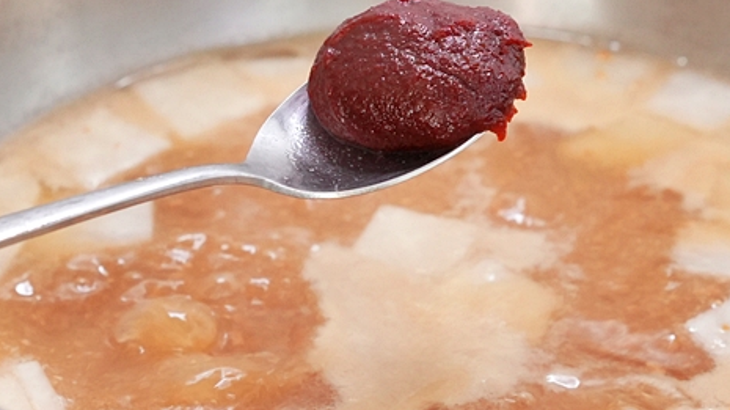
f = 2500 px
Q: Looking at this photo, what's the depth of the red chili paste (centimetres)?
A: 45.7
